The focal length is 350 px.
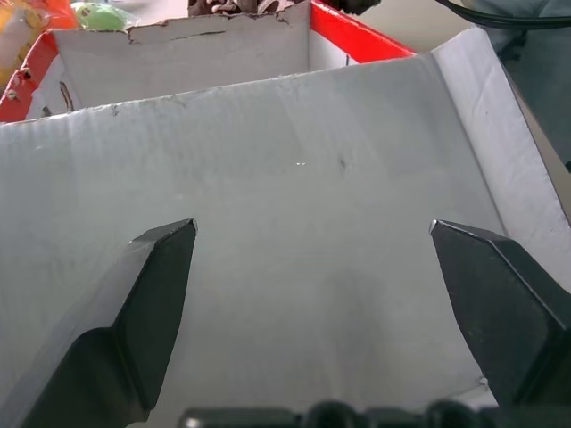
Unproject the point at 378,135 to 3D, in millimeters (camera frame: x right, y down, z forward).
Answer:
(39, -33, 145)

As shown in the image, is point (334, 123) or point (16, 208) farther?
point (334, 123)

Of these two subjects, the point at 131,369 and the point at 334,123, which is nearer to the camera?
the point at 131,369

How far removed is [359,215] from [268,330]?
0.05 meters

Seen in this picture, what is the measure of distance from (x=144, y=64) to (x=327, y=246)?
0.663 ft

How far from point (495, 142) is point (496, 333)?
0.313 feet

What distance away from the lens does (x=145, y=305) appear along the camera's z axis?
0.07m

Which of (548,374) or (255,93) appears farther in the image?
(255,93)

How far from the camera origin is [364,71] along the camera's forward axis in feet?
0.50

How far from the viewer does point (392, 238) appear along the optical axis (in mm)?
130

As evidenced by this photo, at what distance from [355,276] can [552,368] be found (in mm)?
66

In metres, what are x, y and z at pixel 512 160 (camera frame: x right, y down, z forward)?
(0.089, -0.022, 0.136)

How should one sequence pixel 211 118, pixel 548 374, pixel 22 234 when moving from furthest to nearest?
pixel 211 118, pixel 22 234, pixel 548 374

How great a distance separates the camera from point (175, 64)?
252 mm

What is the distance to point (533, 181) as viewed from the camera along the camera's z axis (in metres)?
0.13

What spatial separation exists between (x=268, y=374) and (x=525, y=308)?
0.07 meters

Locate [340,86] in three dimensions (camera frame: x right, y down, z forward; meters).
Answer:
(0.024, -0.055, 0.150)

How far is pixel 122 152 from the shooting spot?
0.417 feet

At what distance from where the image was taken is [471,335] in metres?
0.08

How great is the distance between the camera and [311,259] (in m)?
0.12

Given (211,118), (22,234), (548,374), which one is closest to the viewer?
(548,374)

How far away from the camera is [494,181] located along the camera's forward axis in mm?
143
